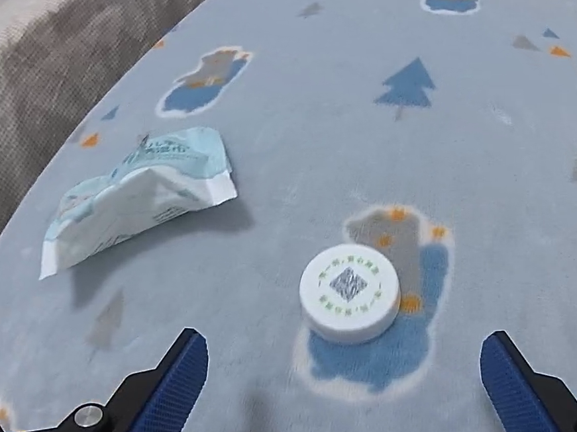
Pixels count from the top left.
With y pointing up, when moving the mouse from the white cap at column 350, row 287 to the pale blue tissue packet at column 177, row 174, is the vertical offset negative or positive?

positive

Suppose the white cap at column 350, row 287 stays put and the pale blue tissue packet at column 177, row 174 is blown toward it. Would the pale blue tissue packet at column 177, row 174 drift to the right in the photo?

yes

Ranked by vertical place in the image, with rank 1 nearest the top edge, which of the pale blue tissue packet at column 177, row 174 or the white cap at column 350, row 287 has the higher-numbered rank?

the white cap

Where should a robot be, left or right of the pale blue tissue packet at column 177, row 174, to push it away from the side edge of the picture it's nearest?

left

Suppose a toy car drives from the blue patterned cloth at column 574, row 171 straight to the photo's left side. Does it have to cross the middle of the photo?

yes

